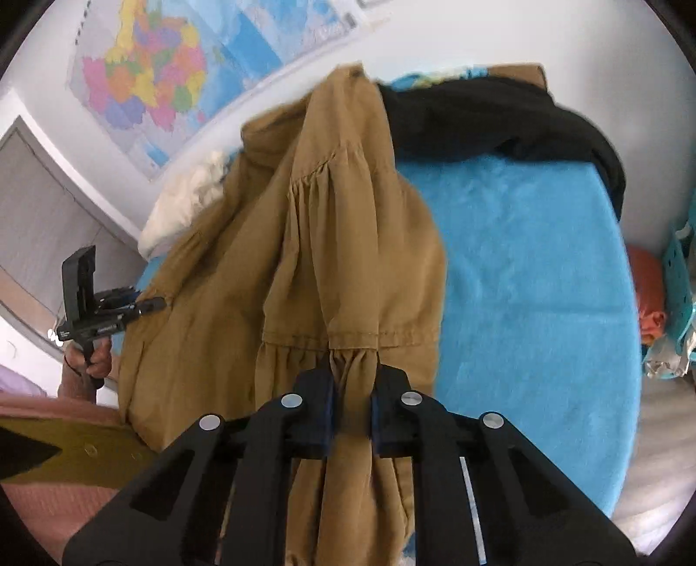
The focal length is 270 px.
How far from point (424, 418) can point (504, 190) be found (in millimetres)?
178

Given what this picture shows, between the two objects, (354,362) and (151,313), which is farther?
(151,313)

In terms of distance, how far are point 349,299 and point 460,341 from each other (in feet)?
0.224

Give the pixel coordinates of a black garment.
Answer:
[500,118]

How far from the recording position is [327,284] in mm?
114

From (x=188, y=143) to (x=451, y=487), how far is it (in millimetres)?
792

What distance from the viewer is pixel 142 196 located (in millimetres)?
821

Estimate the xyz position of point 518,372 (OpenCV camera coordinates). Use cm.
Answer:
(8.0, 4.2, 10.5)

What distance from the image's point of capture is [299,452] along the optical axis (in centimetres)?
6.5

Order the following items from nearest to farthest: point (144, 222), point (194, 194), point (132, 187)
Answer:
point (194, 194) → point (132, 187) → point (144, 222)

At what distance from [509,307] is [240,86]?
22.47 inches

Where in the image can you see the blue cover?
(535,270)

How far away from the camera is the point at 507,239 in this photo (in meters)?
0.150

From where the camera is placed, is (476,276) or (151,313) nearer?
(476,276)

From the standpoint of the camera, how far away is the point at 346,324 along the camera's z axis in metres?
0.100

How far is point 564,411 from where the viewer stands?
0.080 m

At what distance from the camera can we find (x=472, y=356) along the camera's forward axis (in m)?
0.122

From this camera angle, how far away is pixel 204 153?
57.8cm

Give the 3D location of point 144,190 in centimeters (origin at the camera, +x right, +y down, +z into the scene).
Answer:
(-78.7, -36.0, 78.1)
